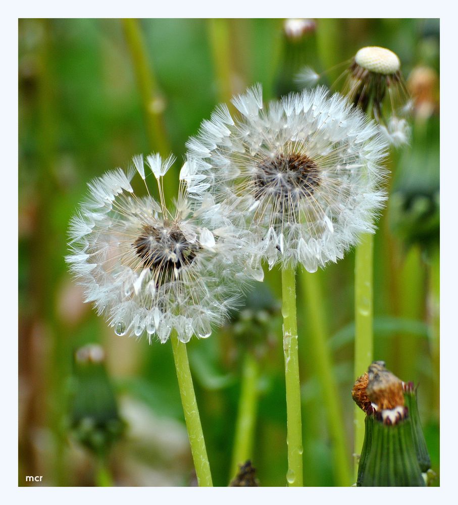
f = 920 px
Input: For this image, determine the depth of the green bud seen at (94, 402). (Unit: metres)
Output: 0.231
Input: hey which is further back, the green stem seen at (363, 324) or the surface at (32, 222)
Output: surface at (32, 222)
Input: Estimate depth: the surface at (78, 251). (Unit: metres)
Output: 0.194
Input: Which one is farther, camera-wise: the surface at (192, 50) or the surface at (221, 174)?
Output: surface at (192, 50)
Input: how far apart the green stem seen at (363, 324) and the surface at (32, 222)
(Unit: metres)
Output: 0.140
